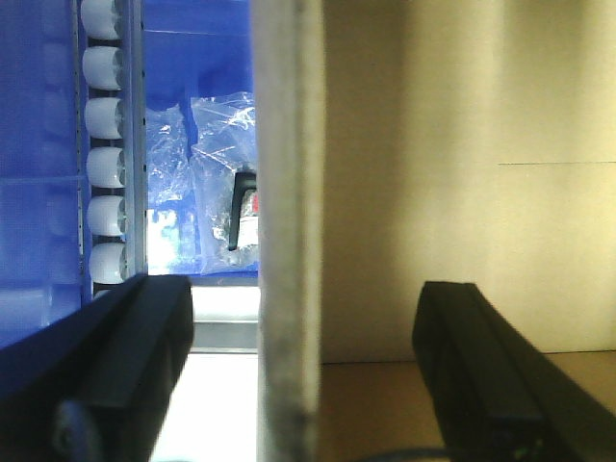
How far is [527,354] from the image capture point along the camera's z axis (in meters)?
0.09

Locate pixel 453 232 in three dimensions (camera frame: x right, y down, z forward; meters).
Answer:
(0.098, 0.014, 0.300)

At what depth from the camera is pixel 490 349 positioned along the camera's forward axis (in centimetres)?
8.7

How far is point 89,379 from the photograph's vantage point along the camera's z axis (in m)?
0.08

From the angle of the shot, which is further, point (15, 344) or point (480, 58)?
point (480, 58)

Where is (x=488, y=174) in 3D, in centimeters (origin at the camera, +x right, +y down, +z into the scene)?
(11.9, -2.2, 29.8)

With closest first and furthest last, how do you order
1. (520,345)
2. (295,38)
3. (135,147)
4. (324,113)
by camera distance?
(295,38), (520,345), (324,113), (135,147)

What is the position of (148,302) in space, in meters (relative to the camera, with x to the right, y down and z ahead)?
(-0.030, 0.019, 0.098)

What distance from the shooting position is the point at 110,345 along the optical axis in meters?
0.09

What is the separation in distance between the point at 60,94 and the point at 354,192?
216mm

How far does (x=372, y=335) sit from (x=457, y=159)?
0.403 feet

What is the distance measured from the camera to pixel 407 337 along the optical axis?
0.30 metres

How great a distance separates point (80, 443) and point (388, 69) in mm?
259

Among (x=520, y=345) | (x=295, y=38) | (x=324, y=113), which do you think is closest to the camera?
(x=295, y=38)

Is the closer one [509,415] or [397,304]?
[509,415]

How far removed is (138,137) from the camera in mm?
388

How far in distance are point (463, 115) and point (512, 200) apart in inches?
2.46

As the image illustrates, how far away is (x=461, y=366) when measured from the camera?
0.09m

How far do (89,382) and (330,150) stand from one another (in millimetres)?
226

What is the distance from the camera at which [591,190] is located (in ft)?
0.99

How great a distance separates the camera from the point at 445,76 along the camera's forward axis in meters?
0.29

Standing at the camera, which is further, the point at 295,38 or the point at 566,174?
the point at 566,174

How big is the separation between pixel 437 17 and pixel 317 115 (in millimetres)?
243
